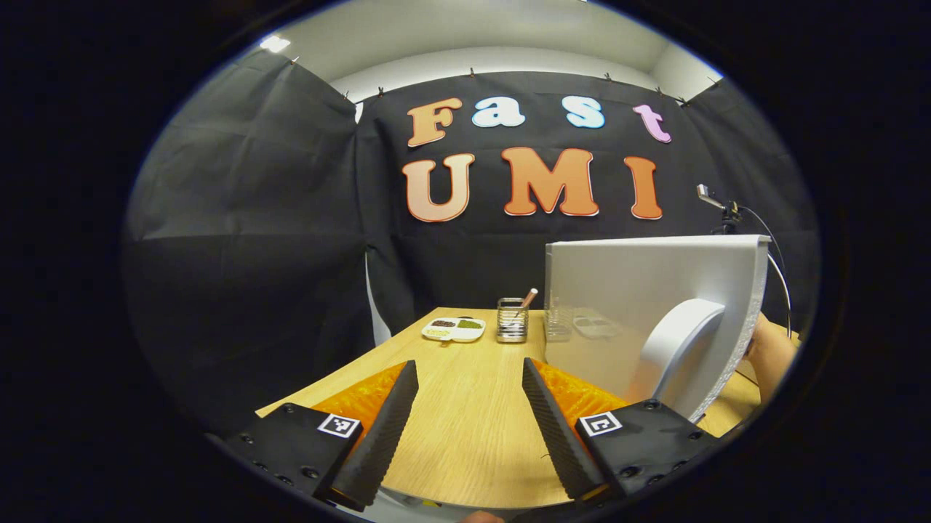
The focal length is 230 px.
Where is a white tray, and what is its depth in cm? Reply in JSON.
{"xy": [457, 335], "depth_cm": 56.1}
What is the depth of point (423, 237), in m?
0.952
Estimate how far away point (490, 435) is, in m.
0.208
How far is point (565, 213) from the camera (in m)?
0.792
